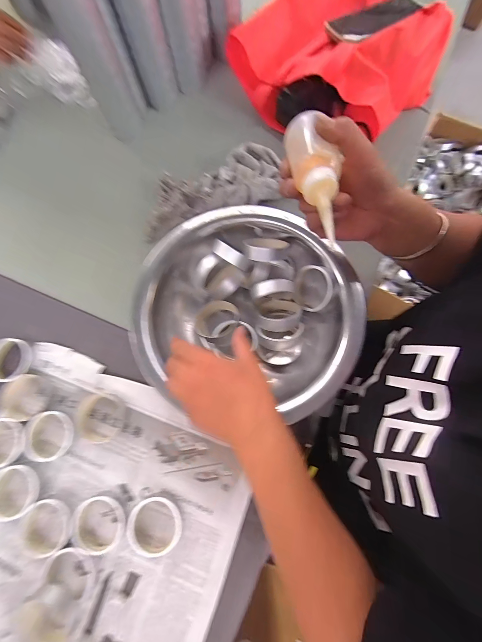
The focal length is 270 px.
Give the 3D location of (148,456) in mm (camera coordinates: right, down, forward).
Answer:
(-130, 190, 373)

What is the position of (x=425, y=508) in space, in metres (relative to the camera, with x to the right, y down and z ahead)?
(0.149, 0.152, 0.215)

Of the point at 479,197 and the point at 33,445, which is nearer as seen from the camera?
the point at 33,445

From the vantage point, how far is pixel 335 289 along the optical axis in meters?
0.374

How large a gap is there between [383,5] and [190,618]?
3.060 ft

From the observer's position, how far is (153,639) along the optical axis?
31.9 cm

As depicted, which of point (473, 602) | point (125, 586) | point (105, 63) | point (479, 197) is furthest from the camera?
point (479, 197)

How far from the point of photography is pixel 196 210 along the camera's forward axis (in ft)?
1.530

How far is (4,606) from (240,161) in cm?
71.7

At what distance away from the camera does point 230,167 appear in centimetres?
46.8

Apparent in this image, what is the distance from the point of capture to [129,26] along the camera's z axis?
16.59 inches

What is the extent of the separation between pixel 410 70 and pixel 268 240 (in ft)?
1.055

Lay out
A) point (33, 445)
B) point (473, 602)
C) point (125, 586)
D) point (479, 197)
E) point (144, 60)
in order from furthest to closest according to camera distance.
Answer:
point (479, 197) → point (144, 60) → point (33, 445) → point (125, 586) → point (473, 602)

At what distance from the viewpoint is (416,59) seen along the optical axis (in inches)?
15.06

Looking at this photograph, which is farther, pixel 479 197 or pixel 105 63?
pixel 479 197

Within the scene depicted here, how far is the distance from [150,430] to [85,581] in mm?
190

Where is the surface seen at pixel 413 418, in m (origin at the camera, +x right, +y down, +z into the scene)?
(0.172, 0.097, 0.265)

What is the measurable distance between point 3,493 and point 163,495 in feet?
0.731

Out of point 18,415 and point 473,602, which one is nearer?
point 473,602

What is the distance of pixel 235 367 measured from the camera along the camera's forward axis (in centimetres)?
27.7

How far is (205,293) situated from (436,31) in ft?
1.651

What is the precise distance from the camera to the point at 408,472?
0.233 metres

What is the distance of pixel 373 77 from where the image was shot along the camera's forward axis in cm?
40.4
